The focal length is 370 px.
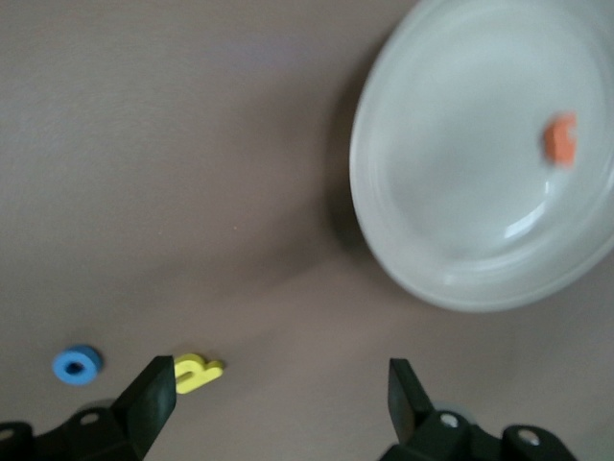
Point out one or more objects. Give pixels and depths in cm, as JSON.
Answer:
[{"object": "orange letter", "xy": [558, 139], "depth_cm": 22.7}, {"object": "beige plate", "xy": [432, 241], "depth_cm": 24.4}]

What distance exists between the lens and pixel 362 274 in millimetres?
249

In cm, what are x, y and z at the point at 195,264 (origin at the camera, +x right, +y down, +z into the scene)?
(-7.1, 2.0, 23.0)

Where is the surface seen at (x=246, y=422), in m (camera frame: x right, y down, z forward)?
(-0.047, 0.142, 0.276)

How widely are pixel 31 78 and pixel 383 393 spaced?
30.0 centimetres

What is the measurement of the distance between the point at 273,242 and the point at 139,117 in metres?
0.103

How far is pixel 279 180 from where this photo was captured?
22.0 cm

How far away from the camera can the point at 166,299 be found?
23.5 cm

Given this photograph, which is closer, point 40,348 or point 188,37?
point 188,37

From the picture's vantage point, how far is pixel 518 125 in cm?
22.7

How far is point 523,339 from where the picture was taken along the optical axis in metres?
0.290

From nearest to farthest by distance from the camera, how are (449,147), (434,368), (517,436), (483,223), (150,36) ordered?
(517,436) < (150,36) < (449,147) < (483,223) < (434,368)

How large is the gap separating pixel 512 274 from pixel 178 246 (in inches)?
8.70

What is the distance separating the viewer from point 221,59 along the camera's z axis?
0.195m

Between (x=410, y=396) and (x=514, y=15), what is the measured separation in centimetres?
21.0

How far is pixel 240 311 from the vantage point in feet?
0.804

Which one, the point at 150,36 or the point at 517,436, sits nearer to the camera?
the point at 517,436

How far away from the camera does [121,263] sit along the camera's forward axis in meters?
0.223
